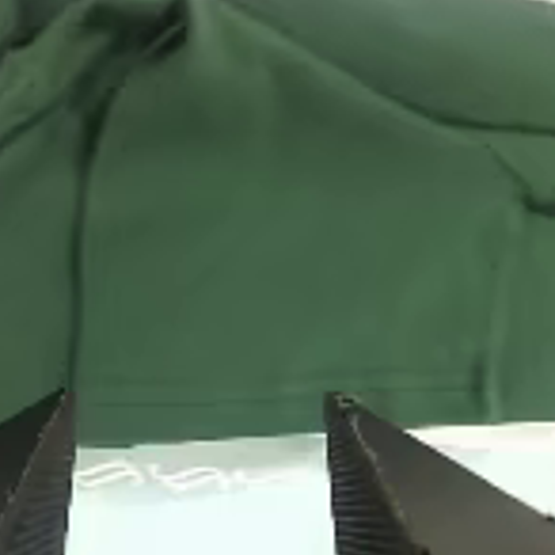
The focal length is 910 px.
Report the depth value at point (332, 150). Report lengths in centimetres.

Around 34 cm.

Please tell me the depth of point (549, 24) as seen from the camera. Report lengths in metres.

I'd estimate 0.38 m.

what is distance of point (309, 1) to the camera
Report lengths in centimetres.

It's 33 cm away.

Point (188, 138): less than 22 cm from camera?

No.

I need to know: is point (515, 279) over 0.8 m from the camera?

No.

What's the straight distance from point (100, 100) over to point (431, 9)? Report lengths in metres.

approx 0.14 m

